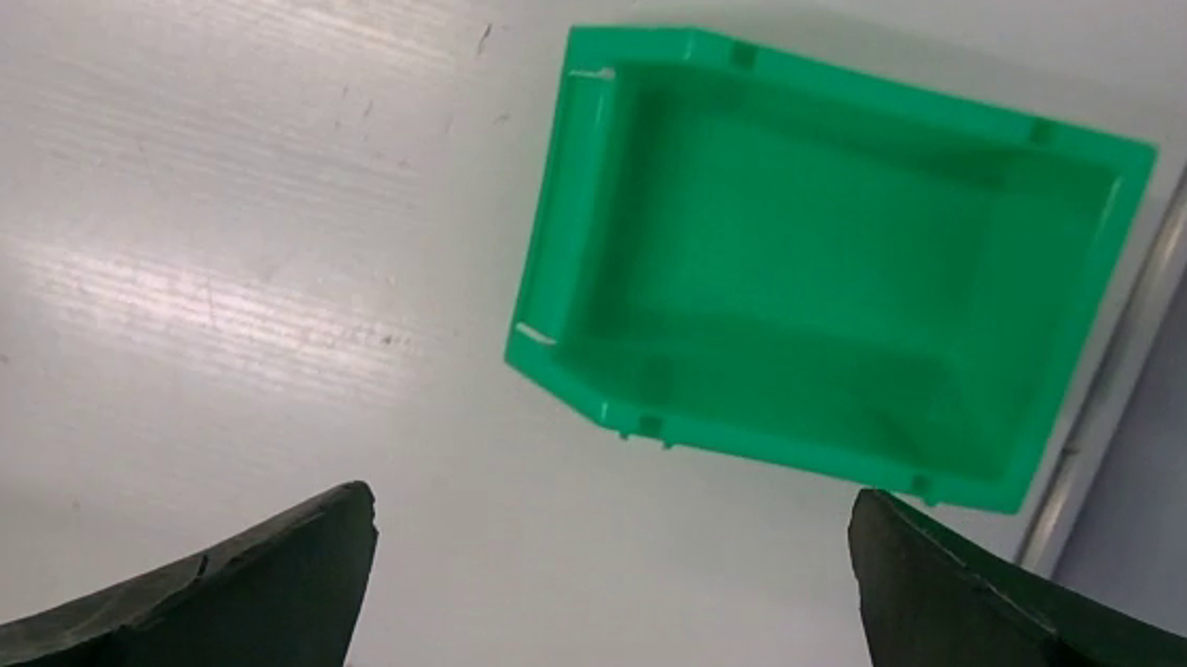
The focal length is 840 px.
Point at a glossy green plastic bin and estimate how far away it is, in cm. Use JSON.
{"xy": [808, 265], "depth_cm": 32.5}
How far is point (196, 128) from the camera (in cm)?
31.8
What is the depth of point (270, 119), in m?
0.316
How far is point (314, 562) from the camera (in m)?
0.123
